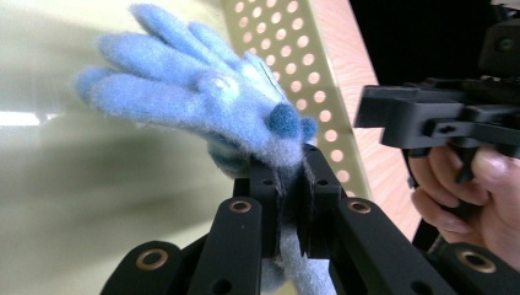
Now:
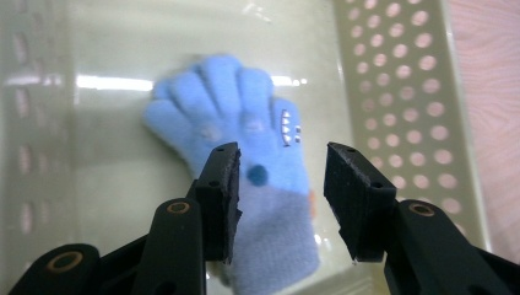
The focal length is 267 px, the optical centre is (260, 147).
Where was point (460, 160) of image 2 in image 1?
[344, 135]
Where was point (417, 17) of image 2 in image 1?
[296, 23]
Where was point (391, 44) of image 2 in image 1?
[278, 46]
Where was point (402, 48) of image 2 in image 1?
[287, 48]
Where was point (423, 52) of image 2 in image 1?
[304, 51]
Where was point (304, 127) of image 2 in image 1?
hidden
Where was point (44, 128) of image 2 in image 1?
out of view
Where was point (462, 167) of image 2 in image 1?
[346, 141]
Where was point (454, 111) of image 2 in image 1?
[333, 96]
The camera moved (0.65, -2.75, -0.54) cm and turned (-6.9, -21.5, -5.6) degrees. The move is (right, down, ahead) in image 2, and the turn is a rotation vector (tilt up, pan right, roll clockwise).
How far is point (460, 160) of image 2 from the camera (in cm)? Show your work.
In image 1: (344, 135)
Lens distortion: small
Without the rotation = (344, 135) rotated by (6.9, 21.5, 5.6) degrees = (481, 112)
Shift in y = 112 - 160 = -48 px
Pixels from centre = 112 - 147 = -35 px
Depth = (focal length * move down - pixels from centre * move ahead) / shift = (267 * (-2.75) - (-35) * (-0.54)) / (-48) = (-734.25 - 18.9) / (-48) = -753.15 / (-48) = 15.7 cm
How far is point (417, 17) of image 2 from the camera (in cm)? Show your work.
In image 1: (296, 23)
Lens distortion: small
Without the rotation = (296, 23) rotated by (6.9, 21.5, 5.6) degrees = (434, -31)
Shift in y = -31 - 17 = -48 px
Pixels from centre = -31 - 147 = -178 px
Depth = (focal length * move down - pixels from centre * move ahead) / shift = (267 * (-2.75) - (-178) * (-0.54)) / (-48) = (-734.25 - 96.12) / (-48) = -830.37 / (-48) = 17.3 cm
